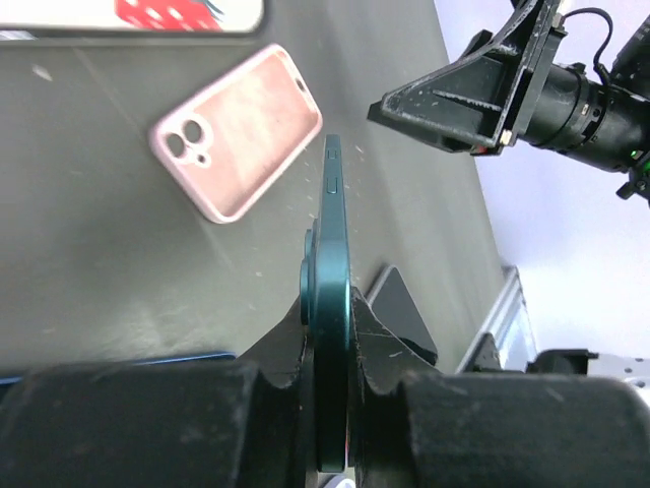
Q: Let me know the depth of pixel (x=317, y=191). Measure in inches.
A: 13.9 inches
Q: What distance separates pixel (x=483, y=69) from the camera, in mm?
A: 267 millimetres
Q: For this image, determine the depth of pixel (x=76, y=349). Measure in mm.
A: 198 millimetres
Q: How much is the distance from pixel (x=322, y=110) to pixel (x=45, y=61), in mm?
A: 222 millimetres
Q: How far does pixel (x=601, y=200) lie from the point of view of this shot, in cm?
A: 63.7 centimetres
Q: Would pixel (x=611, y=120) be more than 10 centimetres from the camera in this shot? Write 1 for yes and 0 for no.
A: 1
